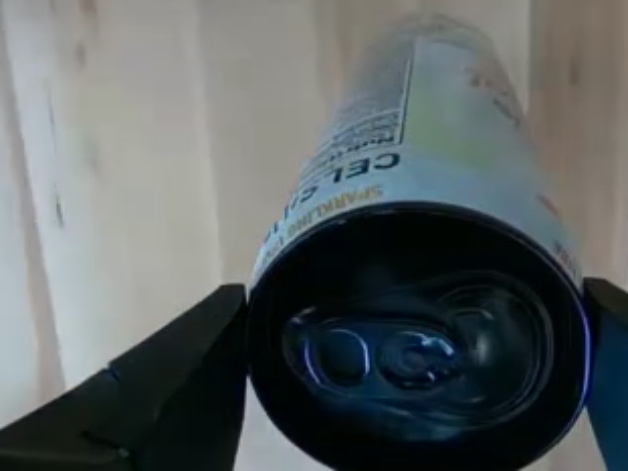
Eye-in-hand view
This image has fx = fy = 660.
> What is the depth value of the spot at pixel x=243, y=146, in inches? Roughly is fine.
About 11in.
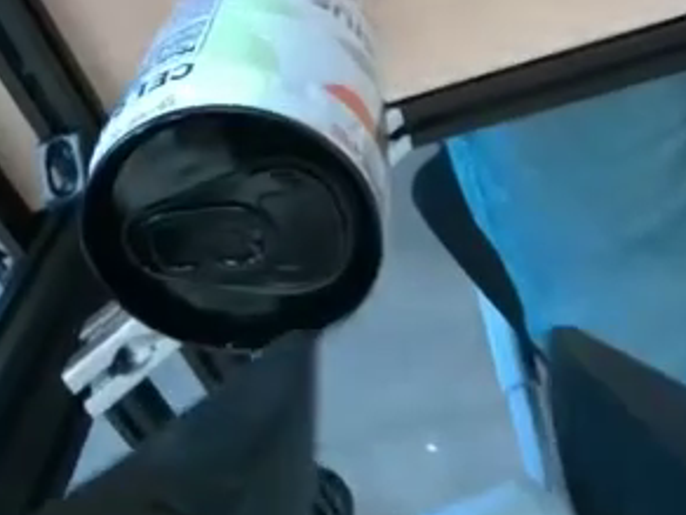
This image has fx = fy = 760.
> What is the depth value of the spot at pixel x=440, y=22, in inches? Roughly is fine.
About 11in.
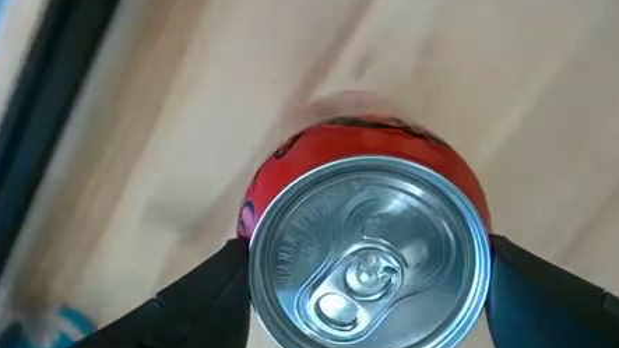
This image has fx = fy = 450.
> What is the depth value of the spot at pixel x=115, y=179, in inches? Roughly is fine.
About 9in.
